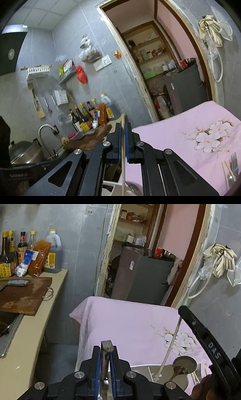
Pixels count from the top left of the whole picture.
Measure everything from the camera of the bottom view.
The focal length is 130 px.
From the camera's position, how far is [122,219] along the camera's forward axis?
1.775 m

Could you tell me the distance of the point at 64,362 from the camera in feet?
3.086

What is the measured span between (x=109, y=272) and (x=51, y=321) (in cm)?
116.3

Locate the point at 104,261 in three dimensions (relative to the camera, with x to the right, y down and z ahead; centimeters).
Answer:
(-9.8, -26.2, 79.0)

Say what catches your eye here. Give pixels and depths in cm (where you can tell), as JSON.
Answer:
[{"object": "steel basin", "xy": [140, 370]}, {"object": "flat metal utensil handle", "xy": [107, 349], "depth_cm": 10.9}, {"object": "pink floral cloth", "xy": [127, 321], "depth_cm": 46.0}]

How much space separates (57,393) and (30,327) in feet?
1.109

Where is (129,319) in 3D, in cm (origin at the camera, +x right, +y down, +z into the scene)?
(3.1, 6.3, 47.5)

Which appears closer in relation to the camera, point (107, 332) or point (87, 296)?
point (107, 332)

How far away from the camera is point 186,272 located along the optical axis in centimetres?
100.1

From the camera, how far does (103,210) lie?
1.998ft

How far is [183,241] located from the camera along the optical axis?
1.241m

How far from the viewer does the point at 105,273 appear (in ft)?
2.769

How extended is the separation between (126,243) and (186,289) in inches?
49.41

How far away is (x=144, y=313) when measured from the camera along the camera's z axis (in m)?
0.539

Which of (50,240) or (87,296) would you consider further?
(87,296)

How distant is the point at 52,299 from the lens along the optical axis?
1.473 feet

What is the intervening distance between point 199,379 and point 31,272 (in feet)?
2.867

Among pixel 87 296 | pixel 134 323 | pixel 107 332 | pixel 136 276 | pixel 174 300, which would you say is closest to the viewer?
pixel 107 332
